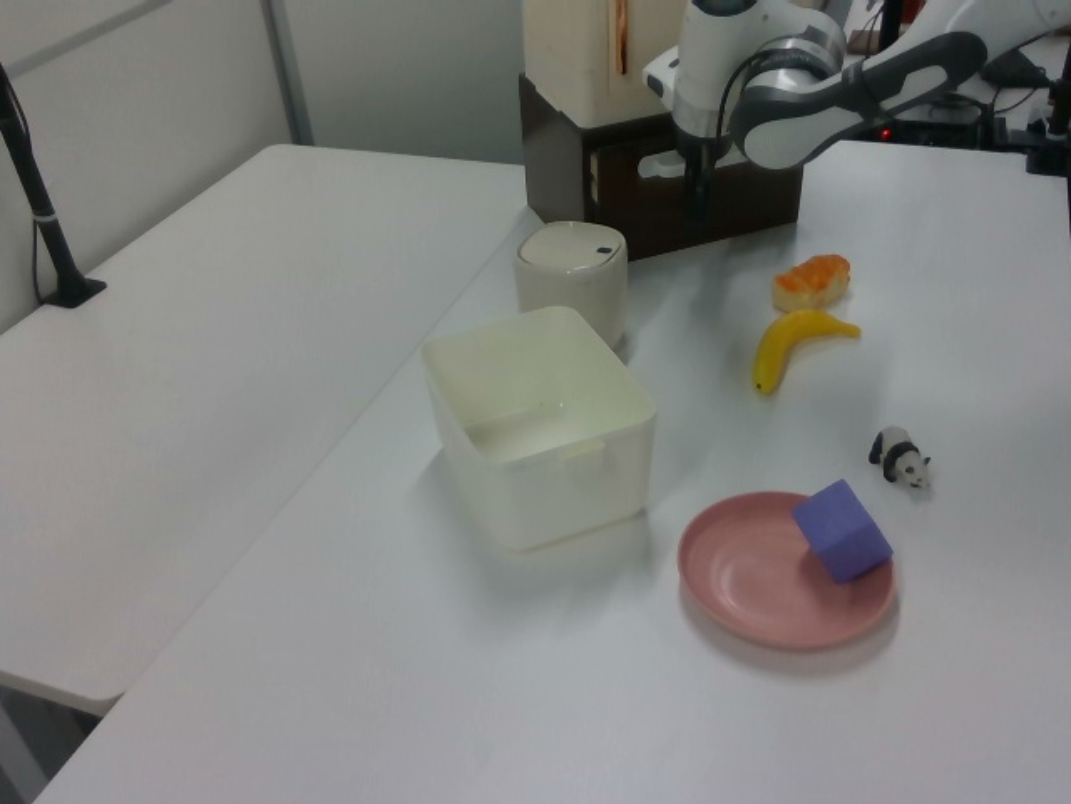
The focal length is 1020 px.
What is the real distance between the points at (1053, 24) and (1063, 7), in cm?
2.4
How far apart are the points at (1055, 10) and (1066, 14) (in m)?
0.012
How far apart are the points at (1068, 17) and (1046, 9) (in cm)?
2.3
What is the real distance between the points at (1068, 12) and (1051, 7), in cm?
1.6
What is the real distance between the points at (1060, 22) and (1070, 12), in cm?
1.6
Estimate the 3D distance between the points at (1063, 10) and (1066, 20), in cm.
1.8
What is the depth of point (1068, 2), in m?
0.890
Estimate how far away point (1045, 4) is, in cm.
89.8
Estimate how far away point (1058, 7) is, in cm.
89.7
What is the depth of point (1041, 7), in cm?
90.2
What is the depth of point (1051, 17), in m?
0.909
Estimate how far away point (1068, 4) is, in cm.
89.2
